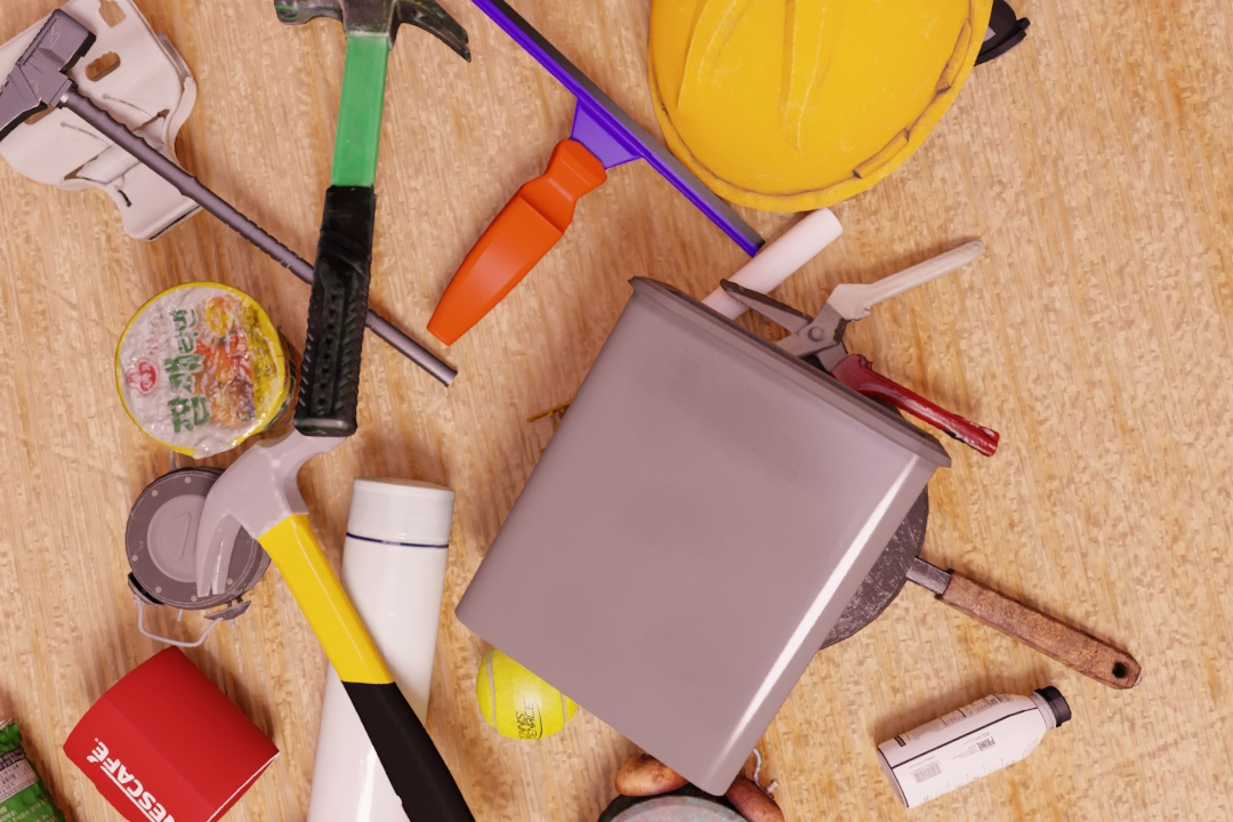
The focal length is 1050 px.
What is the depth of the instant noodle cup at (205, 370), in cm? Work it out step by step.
Edges: (115, 370), (296, 370)
True size ≈ 11.2 cm
Size in the image = 296 − 115 = 181 px
Distance from the camera = focal length × true size ÷ size in the image = 1050 × 11.2 ÷ 181 = 65.0 cm
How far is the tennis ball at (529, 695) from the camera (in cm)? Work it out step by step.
Edges: (478, 668), (563, 727)
True size ≈ 6.5 cm
Size in the image = √((563 − 478)² + (727 − 668)²) = 103 px
Distance from the camera = focal length × true size ÷ size in the image = 1050 × 6.5 ÷ 103 = 66.3 cm
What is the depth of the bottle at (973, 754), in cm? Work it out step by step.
Edges: (888, 779), (1065, 700)
True size ≈ 11.9 cm
Size in the image = √((1065 − 888)² + (779 − 700)²) = 194 px
Distance from the camera = focal length × true size ÷ size in the image = 1050 × 11.9 ÷ 194 = 64.4 cm
